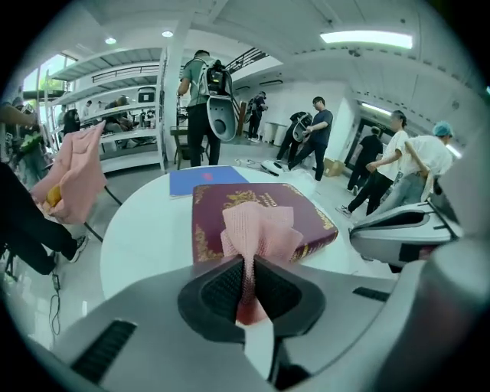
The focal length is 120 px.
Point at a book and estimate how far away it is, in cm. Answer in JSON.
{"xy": [182, 180], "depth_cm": 28.6}
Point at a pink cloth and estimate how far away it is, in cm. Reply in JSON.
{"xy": [261, 230], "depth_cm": 10.7}
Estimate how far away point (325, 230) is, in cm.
16.1
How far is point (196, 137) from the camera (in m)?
1.119
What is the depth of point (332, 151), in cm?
303.5
